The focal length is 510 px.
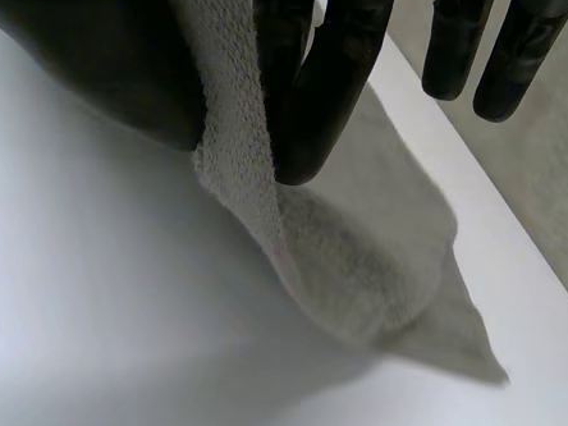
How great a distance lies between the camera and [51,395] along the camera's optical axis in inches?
9.40

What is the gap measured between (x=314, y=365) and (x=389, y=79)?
0.474m

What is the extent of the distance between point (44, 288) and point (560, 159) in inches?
22.68

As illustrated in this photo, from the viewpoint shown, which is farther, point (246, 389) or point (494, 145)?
point (494, 145)

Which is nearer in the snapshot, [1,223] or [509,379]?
[1,223]

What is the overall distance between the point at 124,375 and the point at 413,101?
0.549 meters

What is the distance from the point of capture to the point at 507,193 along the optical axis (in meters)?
0.646

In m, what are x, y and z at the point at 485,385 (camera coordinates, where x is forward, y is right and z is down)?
(0.388, 0.159, 0.136)

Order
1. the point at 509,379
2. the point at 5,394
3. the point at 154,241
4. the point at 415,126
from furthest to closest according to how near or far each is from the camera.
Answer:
1. the point at 415,126
2. the point at 509,379
3. the point at 154,241
4. the point at 5,394

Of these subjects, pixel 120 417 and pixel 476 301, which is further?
pixel 476 301

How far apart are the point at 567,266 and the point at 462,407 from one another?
0.310m

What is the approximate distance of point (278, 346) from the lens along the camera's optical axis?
0.311 m

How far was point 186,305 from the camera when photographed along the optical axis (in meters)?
0.299

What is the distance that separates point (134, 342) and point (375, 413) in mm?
159

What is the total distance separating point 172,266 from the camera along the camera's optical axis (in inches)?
12.21

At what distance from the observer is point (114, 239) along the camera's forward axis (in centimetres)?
30.4

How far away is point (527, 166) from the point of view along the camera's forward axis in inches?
24.76

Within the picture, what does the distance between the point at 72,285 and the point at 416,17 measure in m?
0.692

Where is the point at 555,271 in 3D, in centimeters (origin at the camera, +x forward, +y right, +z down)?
(58.9, 32.5, 7.0)

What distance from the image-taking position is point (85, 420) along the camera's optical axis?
0.239m

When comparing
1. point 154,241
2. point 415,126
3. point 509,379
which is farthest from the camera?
point 415,126

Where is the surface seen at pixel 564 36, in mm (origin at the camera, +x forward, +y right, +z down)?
(608, 342, -215)

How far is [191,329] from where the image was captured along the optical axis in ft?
0.955
